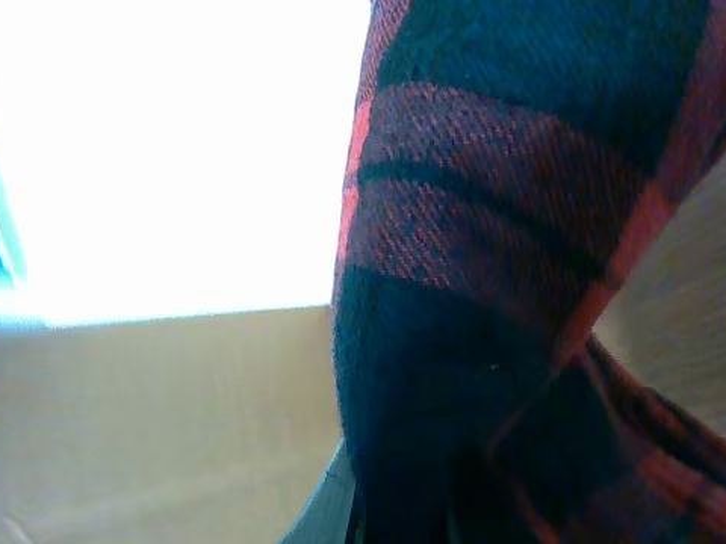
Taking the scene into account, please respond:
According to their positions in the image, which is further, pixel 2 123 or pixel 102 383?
pixel 102 383

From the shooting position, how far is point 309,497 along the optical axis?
614mm

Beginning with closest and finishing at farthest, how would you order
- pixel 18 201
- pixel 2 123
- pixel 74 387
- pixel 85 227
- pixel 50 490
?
pixel 2 123, pixel 18 201, pixel 85 227, pixel 50 490, pixel 74 387

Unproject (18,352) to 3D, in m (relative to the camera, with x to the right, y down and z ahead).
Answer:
(-0.383, 0.090, 0.568)

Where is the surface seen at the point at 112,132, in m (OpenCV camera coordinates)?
(-0.202, -0.114, 0.410)

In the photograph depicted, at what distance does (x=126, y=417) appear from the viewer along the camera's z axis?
578 mm

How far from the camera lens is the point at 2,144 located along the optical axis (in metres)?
0.396

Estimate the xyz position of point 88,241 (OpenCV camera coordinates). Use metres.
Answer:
(-0.272, -0.031, 0.505)

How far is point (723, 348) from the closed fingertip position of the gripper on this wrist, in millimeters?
249

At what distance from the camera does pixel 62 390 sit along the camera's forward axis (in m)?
0.569

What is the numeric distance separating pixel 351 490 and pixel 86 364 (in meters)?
0.615

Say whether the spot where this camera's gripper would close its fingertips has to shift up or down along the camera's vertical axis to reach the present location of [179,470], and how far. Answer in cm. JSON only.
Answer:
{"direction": "down", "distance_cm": 19.5}

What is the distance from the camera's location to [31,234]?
480mm

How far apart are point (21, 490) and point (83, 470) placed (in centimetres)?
5.5

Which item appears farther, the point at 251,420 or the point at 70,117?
the point at 251,420

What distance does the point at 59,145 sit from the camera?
16.08 inches

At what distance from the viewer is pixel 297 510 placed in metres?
0.603

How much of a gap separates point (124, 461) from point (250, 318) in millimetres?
222

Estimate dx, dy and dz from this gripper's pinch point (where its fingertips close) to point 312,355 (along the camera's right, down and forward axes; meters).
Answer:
(-0.074, 0.083, 0.595)

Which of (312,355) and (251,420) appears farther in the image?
(312,355)

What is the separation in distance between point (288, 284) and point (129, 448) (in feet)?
0.862

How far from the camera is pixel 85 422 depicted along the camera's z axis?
1.848 ft

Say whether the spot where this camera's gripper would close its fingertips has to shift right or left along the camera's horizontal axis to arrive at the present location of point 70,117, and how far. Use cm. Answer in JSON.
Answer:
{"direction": "left", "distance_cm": 22.9}

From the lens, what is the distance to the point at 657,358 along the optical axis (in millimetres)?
287

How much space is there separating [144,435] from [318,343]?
0.242 metres

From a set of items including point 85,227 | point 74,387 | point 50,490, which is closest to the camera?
point 85,227

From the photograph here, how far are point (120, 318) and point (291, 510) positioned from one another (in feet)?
1.032
